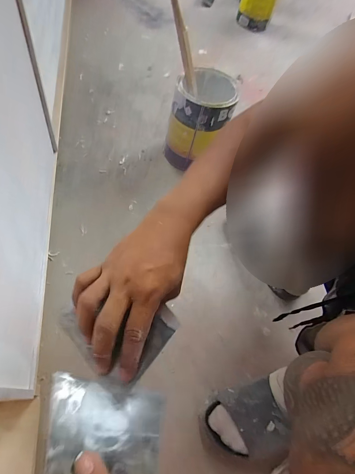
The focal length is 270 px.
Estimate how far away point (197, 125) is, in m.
0.67
